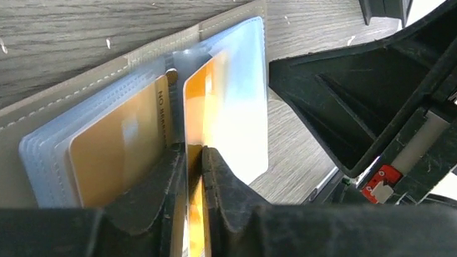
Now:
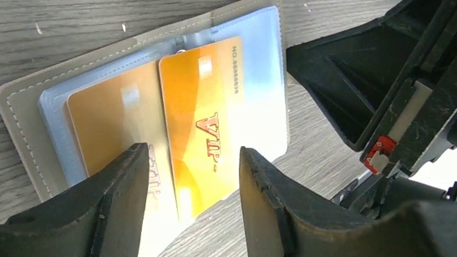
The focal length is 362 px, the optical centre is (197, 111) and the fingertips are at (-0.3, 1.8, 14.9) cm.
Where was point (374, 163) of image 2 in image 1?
[376, 193]
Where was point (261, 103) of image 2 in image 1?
[244, 121]
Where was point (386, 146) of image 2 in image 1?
[389, 176]
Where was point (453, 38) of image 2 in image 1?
out of view
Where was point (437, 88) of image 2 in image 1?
[456, 121]
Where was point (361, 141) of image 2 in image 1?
[358, 168]
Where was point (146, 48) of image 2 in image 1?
[137, 70]
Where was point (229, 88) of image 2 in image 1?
[218, 111]
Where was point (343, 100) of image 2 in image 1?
[333, 121]
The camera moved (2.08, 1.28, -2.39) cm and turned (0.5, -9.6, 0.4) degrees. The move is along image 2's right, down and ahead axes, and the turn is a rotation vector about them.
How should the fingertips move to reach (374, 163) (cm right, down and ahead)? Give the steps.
Match in image 1: (376, 193)
Lens distortion: small
Without the rotation = (376, 193) rotated by (-0.5, 9.6, -0.4) degrees = (460, 204)
Shift in x = 460 − 374 = 86 px
Pixels from centre = 460 − 197 = 263 px
Depth = (focal length × move right − pixels from centre × move ahead) / shift = (362 × 2.08 − 263 × (-2.39)) / 86 = (752.96 − (-628.57)) / 86 = 1381.53 / 86 = 16.1 cm
Right of the camera = (x − centre x) × depth / focal length = (374 − 197) × 16.1 / 362 = 7.9 cm
Down from the camera = (y − centre y) × depth / focal length = (163 − 111) × 16.1 / 362 = 2.3 cm
From the fingertips = (right, down, depth) − fingertips = (7.9, 2.3, 16.1) − (-0.3, 1.8, 14.9) = (8.2, 0.5, 1.2) cm
If I closed now, would that point be between the fingertips? no
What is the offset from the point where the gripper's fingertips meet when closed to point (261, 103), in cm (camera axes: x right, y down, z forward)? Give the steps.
Match in image 1: (244, 121)
Lens distortion: small
Without the rotation = (244, 121) rotated by (-0.5, 9.6, -0.4) degrees = (308, 124)
Shift in x = 308 − 261 = 47 px
Pixels from centre = 308 − 197 = 111 px
Depth = (focal length × move right − pixels from centre × move ahead) / shift = (362 × 2.08 − 111 × (-2.39)) / 47 = (752.96 − (-265.29)) / 47 = 1018.25 / 47 = 21.7 cm
Right of the camera = (x − centre x) × depth / focal length = (261 − 197) × 21.7 / 362 = 3.8 cm
Down from the camera = (y − centre y) × depth / focal length = (103 − 111) × 21.7 / 362 = -0.5 cm
From the fingertips = (right, down, depth) − fingertips = (3.8, -0.5, 21.7) − (-0.3, 1.8, 14.9) = (4.1, -2.3, 6.8) cm
If I closed now, would that point be between the fingertips? no
